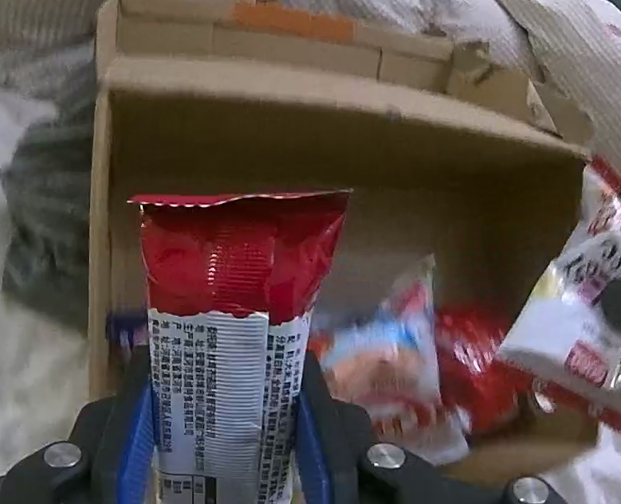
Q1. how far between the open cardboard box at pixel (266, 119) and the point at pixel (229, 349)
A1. Approx. 135 millimetres.

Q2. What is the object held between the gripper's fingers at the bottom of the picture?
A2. A red and white packet

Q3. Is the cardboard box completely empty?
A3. No, there are packets inside the box.

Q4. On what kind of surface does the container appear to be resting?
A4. Pale, rumpled fabric

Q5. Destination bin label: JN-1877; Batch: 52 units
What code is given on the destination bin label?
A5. JN-1877

